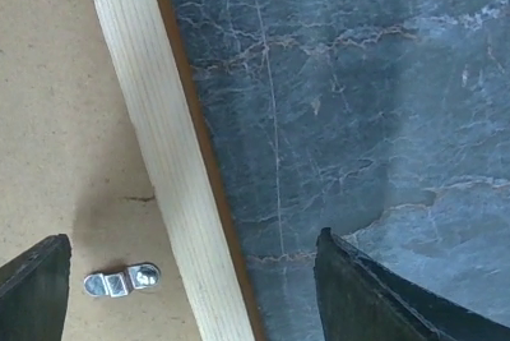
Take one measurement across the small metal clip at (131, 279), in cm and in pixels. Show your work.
True size ≈ 2.4 cm
Opposite edges: (84, 289), (159, 274)
Size in pixels = √((159 - 84)² + (289 - 274)²) = 76 px
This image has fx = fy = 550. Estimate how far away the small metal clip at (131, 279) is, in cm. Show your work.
Distance = focal length · true size / size in pixels = 550 · 2.4 / 76 = 17.4 cm
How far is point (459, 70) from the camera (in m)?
0.145
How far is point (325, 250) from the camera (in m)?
0.138
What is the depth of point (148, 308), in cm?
17.0
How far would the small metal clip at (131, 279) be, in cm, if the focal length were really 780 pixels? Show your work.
Distance = focal length · true size / size in pixels = 780 · 2.4 / 76 = 24.6 cm
